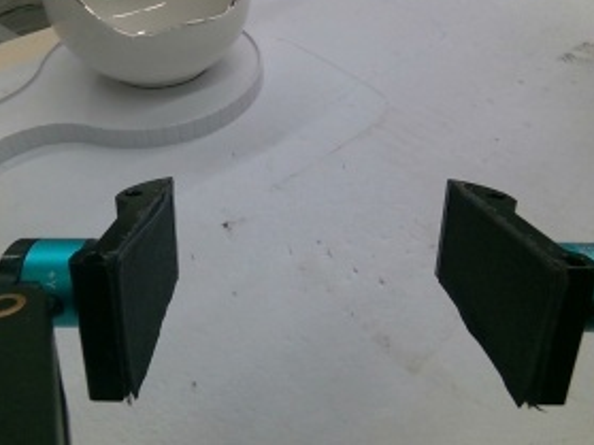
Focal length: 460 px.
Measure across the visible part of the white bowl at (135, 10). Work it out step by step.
Physical span ~ 12.2 cm
Edges: (47, 10), (245, 10)
Span in the image = 245 - 47 = 198 px
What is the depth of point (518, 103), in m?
0.34
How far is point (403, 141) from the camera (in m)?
0.31
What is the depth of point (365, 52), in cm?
38.9
